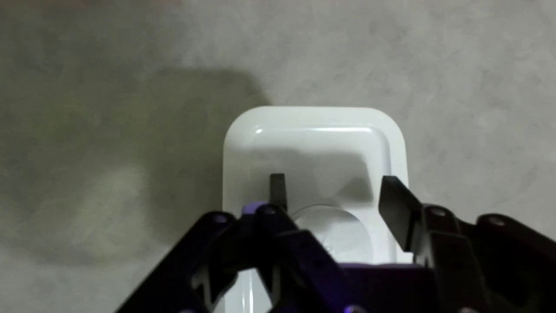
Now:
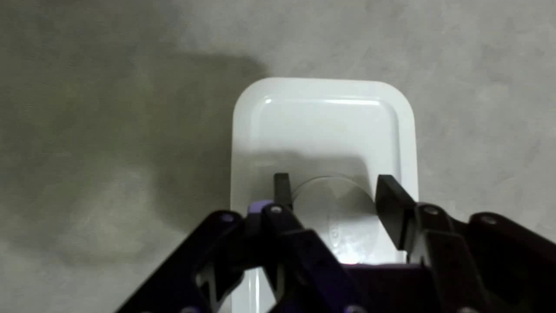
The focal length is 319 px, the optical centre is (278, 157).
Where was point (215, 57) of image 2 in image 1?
[219, 75]
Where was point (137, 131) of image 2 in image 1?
[138, 147]
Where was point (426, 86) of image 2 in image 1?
[427, 109]
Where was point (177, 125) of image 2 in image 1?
[178, 142]
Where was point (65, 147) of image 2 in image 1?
[65, 161]
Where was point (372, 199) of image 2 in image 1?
moved
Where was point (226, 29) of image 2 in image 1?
[231, 47]
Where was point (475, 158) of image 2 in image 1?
[474, 182]
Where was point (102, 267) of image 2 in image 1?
[98, 283]
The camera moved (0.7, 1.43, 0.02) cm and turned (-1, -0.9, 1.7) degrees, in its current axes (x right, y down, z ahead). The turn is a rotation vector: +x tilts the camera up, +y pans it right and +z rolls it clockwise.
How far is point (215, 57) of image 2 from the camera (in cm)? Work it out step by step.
Same point in image 1: (219, 75)
Lens distortion: small
With the camera's turn undone = (219, 75) rotated by (1, 0.9, -1.7) degrees = (221, 71)
Shift in y = 71 - 57 = 14 px
Pixels from centre = 71 - 157 = -86 px
Depth = (focal length * move down - pixels from centre * move ahead) / shift = (319 * 1.43 - (-86) * 0.02) / 14 = (456.17 - (-1.72)) / 14 = 457.89 / 14 = 32.7 cm
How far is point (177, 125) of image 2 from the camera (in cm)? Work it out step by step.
Same point in image 1: (178, 142)
Lens distortion: small
With the camera's turn undone = (178, 142) rotated by (1, 0.9, -1.7) degrees = (183, 139)
Shift in y = 139 - 125 = 14 px
Pixels from centre = 139 - 157 = -18 px
Depth = (focal length * move down - pixels from centre * move ahead) / shift = (319 * 1.43 - (-18) * 0.02) / 14 = (456.17 - (-0.36)) / 14 = 456.53 / 14 = 32.6 cm
